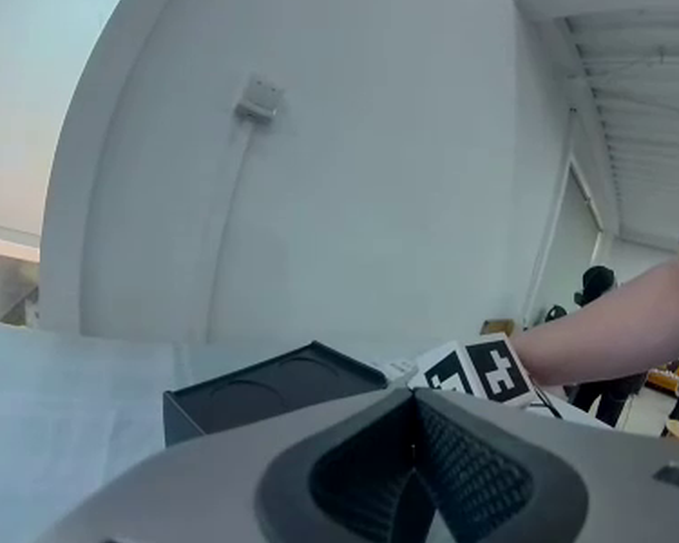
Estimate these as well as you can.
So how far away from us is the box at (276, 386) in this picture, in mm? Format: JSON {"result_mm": 333}
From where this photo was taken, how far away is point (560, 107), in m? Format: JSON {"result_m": 1.390}
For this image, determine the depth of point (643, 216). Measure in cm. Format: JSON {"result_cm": 264.2}
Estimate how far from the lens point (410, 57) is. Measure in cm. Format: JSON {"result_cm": 71.2}
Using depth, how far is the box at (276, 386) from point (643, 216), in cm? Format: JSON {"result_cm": 549.4}
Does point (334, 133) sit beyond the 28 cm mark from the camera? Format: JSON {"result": true}
